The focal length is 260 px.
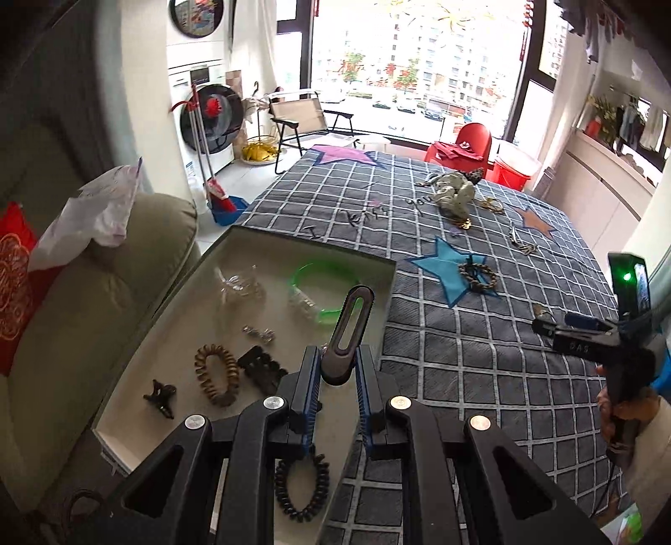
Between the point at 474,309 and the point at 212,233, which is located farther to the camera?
the point at 212,233

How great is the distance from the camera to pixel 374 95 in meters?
1.674

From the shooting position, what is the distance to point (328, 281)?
28.8cm

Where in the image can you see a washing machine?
[210, 122]

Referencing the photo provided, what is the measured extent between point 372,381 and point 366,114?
7.509 ft

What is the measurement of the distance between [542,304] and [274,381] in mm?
365

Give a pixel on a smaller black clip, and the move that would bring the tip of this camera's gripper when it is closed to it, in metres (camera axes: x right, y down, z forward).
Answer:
(159, 396), offset (-0.157, 0.062, 0.043)

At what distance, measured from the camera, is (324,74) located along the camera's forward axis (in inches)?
62.55

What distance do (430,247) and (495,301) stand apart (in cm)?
12.0

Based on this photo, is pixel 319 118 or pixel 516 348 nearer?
pixel 516 348

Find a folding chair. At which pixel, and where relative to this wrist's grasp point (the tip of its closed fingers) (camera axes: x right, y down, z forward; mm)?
[306,122], offset (-211, -1142, 1349)

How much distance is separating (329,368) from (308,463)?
0.111 m

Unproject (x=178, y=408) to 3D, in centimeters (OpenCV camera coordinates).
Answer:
(-14.2, 10.8, 18.0)

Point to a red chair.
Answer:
(472,145)

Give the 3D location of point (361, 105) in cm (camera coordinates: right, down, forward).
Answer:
(19.5, -151.0, 176.5)

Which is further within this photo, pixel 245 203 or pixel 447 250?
pixel 245 203

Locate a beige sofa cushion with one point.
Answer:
[84, 294]

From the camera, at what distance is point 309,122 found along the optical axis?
1492mm

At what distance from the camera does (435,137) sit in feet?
6.021

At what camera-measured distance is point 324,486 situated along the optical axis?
5.82 inches

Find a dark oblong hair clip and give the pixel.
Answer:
(348, 331)

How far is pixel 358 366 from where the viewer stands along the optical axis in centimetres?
10.4

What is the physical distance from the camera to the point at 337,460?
0.170 meters
